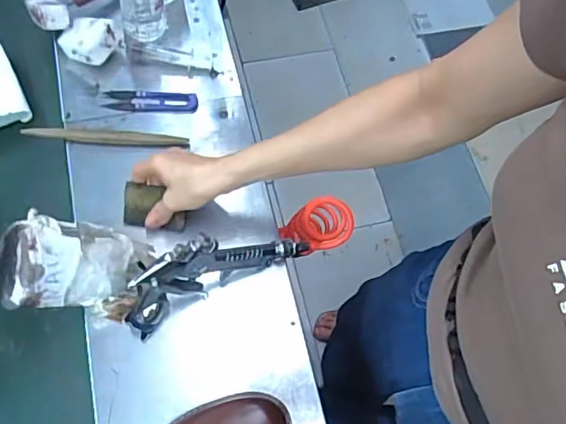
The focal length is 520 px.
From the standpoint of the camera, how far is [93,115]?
2.193ft

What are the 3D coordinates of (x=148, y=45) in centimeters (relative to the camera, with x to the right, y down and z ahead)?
(-18.1, -22.4, 70.1)

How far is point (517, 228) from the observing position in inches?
11.66

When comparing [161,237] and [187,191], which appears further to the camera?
[161,237]

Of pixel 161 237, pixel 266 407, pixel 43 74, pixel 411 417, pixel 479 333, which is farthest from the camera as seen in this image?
pixel 43 74

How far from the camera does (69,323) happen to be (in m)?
0.577

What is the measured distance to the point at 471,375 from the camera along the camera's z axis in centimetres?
39.4

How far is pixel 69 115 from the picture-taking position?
66.2 cm

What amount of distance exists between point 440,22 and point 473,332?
5.573 ft

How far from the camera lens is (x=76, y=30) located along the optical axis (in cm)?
67.5

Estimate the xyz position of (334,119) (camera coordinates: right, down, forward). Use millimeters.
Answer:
(47, -86, 484)

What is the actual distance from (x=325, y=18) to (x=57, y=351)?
60.01 inches

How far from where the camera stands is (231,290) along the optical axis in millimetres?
618

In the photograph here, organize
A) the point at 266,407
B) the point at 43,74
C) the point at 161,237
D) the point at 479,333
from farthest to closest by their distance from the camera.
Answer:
the point at 43,74 > the point at 161,237 > the point at 266,407 > the point at 479,333

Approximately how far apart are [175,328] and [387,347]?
233 millimetres

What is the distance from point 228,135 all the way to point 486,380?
1.432ft

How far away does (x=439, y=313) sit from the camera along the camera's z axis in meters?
0.438

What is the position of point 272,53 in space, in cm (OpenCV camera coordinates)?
(-3.5, -51.9, 171.3)

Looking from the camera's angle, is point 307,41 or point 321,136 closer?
point 321,136

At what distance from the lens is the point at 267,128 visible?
6.382ft

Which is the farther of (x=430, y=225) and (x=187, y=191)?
(x=430, y=225)

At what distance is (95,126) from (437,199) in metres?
1.085

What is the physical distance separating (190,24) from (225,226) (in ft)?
1.074
